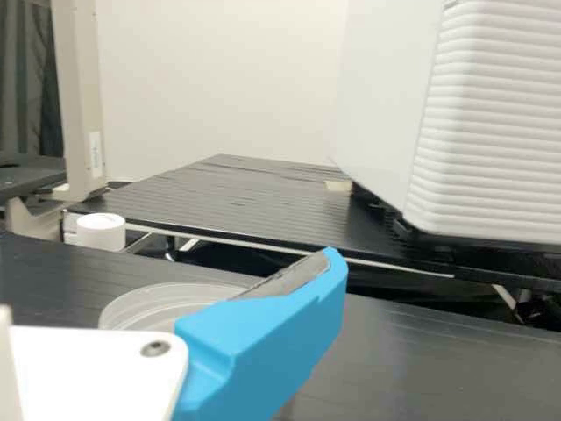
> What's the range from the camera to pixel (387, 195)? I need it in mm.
376 millimeters.
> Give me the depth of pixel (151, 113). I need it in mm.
1219 millimeters.
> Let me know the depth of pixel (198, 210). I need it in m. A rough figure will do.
0.45 meters.
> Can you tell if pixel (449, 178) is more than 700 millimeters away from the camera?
No.
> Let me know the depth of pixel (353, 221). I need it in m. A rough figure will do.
0.47 meters.
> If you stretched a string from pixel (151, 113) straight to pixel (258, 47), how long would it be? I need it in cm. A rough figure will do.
39 centimeters.
